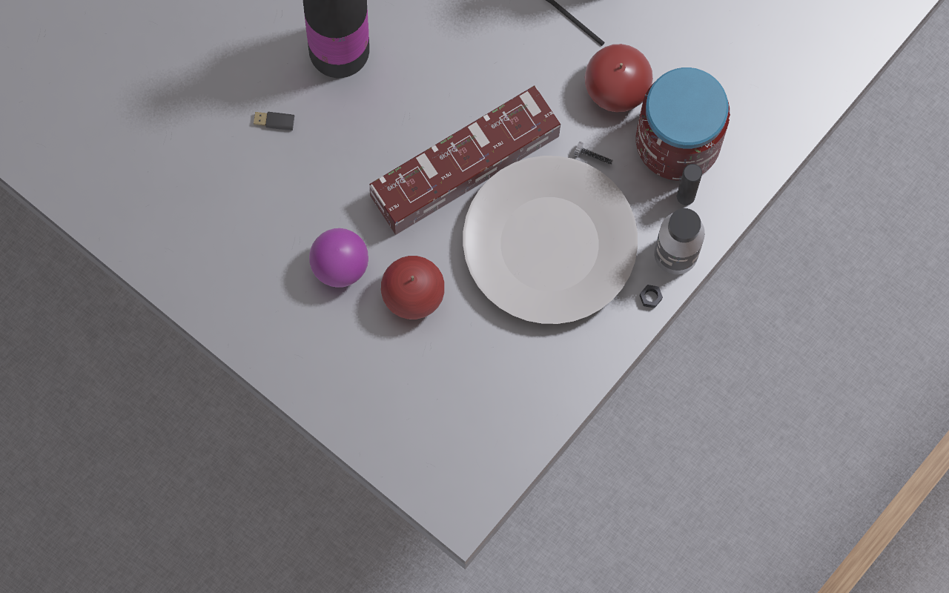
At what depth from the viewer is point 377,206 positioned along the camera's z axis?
288.9 centimetres

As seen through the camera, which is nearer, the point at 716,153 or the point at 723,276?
the point at 716,153

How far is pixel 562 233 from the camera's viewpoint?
288.2cm

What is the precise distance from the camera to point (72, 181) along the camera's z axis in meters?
2.89

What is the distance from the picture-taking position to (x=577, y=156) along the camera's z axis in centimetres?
290.1

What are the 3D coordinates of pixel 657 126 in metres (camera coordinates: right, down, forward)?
(0.172, -0.160, 2.800)

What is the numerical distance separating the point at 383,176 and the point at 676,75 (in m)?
0.30

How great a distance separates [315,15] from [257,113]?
16.1 centimetres

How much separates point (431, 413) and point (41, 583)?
1027mm

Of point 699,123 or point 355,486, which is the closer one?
point 699,123

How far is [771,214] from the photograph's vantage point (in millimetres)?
3839

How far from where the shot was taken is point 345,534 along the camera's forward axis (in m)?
3.72

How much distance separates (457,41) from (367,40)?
103mm

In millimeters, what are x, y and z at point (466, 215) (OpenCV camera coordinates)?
(-7, -78, 2867)

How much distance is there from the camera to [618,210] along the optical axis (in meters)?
2.88

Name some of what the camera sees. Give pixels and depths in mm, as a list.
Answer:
- plug [274, 120]: 2903 mm
- cylinder [689, 184]: 2828 mm

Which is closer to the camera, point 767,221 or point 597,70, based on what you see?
point 597,70

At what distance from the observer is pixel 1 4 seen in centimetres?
293.8
